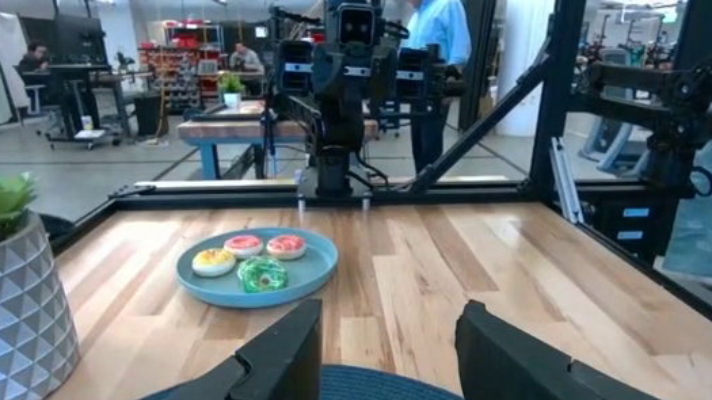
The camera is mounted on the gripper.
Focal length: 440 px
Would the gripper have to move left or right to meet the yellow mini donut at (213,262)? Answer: left
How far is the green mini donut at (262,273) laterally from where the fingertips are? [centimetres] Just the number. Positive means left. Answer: 11.8
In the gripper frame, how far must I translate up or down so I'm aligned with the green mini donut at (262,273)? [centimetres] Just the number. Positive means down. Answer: 14.0
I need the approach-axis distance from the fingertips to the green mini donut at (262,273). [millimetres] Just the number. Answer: 359
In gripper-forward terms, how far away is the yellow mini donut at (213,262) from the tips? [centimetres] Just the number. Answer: 38.7
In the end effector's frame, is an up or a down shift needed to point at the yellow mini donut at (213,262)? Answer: down
